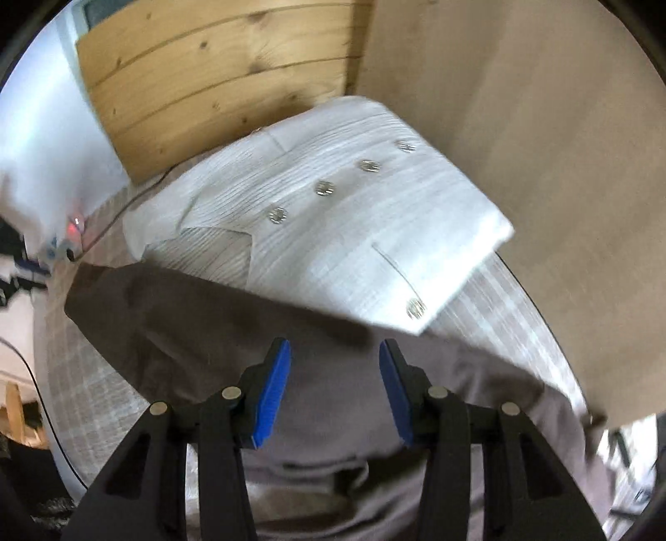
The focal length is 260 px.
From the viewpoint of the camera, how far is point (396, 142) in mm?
189

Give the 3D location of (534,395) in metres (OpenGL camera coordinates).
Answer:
(0.197, -0.115, -0.173)

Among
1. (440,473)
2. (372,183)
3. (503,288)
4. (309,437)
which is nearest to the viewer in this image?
(440,473)

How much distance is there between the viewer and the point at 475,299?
23.0cm

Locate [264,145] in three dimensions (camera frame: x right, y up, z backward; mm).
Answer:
(-63, 121, -206)

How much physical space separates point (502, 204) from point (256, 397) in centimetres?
25.3

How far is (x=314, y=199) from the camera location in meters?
0.179

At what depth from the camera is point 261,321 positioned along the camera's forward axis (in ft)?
0.518

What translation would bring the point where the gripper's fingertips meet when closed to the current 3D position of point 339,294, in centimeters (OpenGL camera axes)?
(0.3, 2.7, -2.7)

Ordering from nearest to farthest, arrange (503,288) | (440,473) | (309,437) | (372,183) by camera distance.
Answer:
(440,473), (309,437), (372,183), (503,288)

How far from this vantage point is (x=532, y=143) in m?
0.144

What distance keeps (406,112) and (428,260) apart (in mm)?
212

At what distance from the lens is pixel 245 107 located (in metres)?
0.305

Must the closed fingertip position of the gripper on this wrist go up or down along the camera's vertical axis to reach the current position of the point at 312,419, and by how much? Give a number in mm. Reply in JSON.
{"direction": "down", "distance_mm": 49}

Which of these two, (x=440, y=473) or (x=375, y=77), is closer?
(x=440, y=473)

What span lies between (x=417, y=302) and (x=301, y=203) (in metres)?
0.106

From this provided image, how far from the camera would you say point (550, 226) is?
16.2 centimetres

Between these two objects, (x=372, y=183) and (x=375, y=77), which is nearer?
(x=372, y=183)

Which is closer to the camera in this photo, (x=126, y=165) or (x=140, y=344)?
(x=140, y=344)

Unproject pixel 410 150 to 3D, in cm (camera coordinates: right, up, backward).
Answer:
(6.3, 10.5, -18.5)

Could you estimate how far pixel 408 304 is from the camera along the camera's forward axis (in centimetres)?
15.8

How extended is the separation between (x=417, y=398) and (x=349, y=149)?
7.31 inches

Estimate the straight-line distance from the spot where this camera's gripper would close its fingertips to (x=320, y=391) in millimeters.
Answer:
35

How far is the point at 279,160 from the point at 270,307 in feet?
0.408

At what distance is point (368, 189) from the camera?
175 millimetres

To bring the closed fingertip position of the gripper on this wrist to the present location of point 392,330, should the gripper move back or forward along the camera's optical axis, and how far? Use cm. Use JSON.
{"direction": "forward", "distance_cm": 2.7}

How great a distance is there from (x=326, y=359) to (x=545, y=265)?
0.216 meters
